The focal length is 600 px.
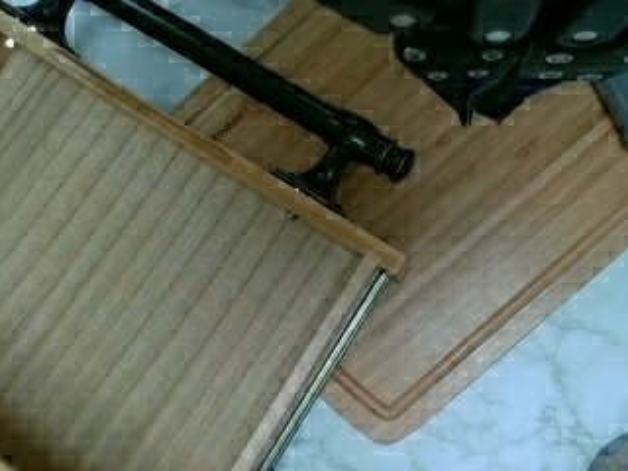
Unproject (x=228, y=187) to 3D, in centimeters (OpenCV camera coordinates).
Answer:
(-6.1, -3.5, 44.0)

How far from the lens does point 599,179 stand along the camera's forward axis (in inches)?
15.91

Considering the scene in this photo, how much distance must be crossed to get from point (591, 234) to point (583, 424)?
12.9 centimetres

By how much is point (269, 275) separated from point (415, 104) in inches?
6.38

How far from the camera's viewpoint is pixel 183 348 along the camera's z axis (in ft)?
1.423

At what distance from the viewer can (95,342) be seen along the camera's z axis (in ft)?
1.460

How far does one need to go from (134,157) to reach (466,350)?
27.6 centimetres

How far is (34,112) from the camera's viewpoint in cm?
47.7

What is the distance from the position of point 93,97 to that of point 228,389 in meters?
0.240

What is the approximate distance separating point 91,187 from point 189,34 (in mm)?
138

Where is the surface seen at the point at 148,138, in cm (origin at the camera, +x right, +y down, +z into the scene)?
(-12.1, -7.2, 45.6)

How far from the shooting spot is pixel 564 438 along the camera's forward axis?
401 millimetres

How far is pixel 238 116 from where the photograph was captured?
1.501 feet

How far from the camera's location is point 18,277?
46.1cm

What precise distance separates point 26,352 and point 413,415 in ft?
0.914

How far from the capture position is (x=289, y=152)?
1.468 ft

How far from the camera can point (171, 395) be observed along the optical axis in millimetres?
430

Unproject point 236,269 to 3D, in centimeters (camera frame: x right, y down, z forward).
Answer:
(-5.5, 2.4, 43.4)
